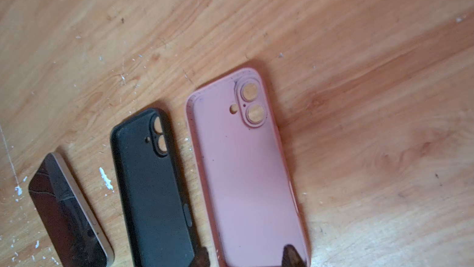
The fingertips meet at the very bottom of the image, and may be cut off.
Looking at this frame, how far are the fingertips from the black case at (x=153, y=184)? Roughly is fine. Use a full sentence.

From the fingertips, the distance to the black case at (x=153, y=184) comes to 137 millimetres.

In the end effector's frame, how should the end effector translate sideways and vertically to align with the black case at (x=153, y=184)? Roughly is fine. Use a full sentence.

Aligning the claw with the black case at (x=153, y=184) in the gripper's own frame takes 91 millimetres to the left and 35 millimetres down.

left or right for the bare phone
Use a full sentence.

With respect to the fingers, the bare phone is located on the left.

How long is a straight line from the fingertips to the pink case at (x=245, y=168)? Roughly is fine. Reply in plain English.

Straight-line range from the fingertips to the pink case at (x=245, y=168): 78 millimetres.

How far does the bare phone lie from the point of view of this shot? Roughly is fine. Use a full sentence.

The image puts the bare phone at a depth of 233 millimetres.

